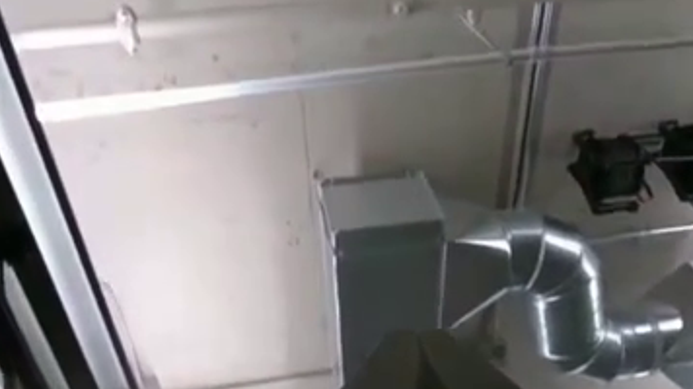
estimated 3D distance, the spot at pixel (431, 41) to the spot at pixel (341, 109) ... 0.3 m.
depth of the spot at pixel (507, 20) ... 1.9 m.
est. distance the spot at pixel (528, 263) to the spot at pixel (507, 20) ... 0.8 m.
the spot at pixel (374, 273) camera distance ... 2.0 m.
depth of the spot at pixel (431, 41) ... 1.9 m.
